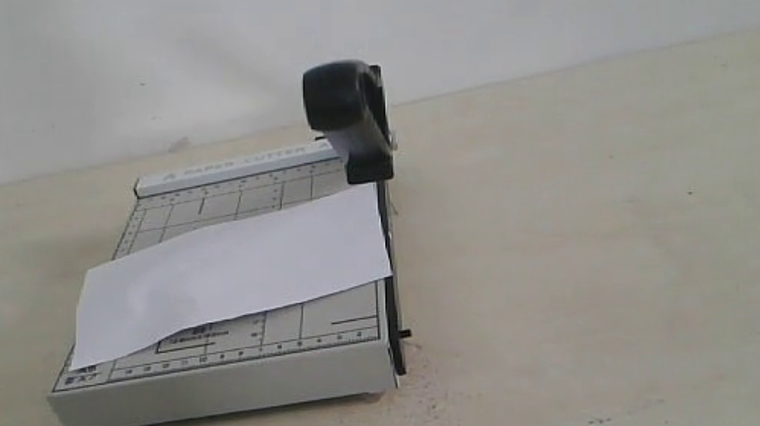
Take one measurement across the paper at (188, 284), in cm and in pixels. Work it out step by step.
Physical size ~ 18.3 cm
Edge pixels: (77, 318), (380, 227)
Size in the image = sqrt((380 - 77)**2 + (318 - 227)**2) = 316 px
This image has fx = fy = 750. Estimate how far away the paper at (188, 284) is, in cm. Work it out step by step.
Depth = focal length * physical size / size in the image = 750 * 18.3 / 316 = 43.4 cm
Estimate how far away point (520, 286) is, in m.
0.422
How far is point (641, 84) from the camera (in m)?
0.576
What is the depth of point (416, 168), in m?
0.561
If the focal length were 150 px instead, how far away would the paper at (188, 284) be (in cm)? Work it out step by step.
Depth = focal length * physical size / size in the image = 150 * 18.3 / 316 = 8.7 cm
